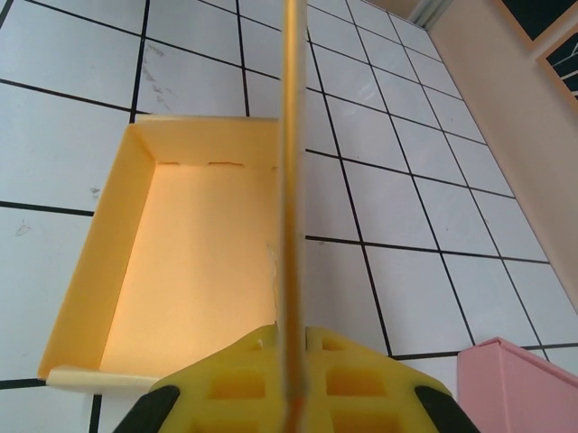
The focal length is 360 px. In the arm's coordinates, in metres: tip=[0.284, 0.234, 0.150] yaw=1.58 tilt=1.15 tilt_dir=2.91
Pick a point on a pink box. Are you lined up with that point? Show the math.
Pink box: at (519, 388)
Spot straight below the gripper: (177, 416)
Gap right in the image ≈ 0.233 m
Gap up in the image ≈ 0.024 m
Image right, in the arm's axes = (cos(yaw), sin(yaw)) = (cos(1.58), sin(1.58)) = (-0.009, 1.000)
Image up, in the arm's axes = (-sin(yaw), cos(yaw)) = (-1.000, -0.009)
Move = gap right × image right + gap up × image up = 0.233 × (-0.009, 1.000) + 0.024 × (-1.000, -0.009) = (-0.026, 0.233) m
Target = tip + move = (0.284, 0.234) + (-0.026, 0.233) = (0.258, 0.467) m
Distance to move = √((-0.026)² + 0.233²) = 0.234 m
Lined up (within 0.02 m)? 0.234 ≥ 0.02, so no
